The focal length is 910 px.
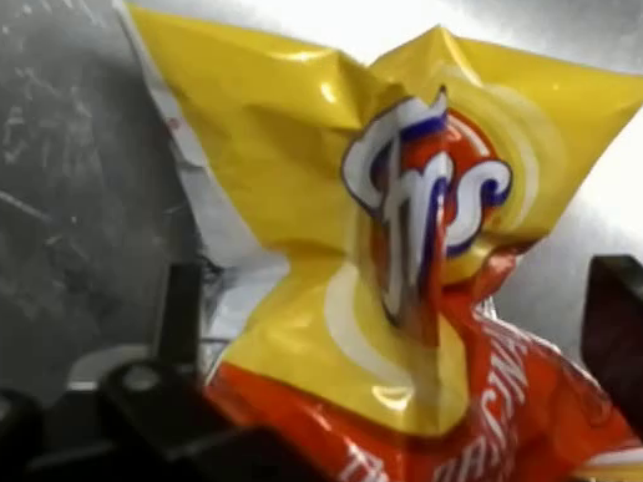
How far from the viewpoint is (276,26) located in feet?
0.691

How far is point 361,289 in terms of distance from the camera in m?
0.176

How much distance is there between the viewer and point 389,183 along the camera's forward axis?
6.73 inches

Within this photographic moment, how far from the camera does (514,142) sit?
18.0cm

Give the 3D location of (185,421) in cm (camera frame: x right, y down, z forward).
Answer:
(-1.6, 2.2, 10.9)

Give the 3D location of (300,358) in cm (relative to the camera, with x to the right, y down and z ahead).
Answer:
(-0.4, 2.1, 16.8)

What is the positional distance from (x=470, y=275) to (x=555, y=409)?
3.0 centimetres

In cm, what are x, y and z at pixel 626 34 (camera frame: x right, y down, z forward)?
(7.4, -5.1, 23.2)

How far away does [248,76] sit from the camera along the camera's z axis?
0.569 feet

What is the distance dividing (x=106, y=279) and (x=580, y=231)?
0.379ft

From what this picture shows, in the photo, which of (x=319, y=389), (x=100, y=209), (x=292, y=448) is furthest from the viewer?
(x=100, y=209)

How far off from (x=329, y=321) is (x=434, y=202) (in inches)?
1.16

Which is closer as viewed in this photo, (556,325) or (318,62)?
(318,62)

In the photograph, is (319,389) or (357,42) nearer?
(319,389)

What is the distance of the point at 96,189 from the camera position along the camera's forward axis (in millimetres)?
203

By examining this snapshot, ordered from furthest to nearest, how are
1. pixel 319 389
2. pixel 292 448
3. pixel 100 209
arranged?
pixel 100 209
pixel 319 389
pixel 292 448

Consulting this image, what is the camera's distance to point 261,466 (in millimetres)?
95

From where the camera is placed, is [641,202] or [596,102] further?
[641,202]

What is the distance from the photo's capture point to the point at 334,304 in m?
0.174

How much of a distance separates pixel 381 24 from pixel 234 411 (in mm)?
103

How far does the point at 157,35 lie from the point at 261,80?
0.89 inches

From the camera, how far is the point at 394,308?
173 mm

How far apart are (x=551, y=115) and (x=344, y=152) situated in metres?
0.041
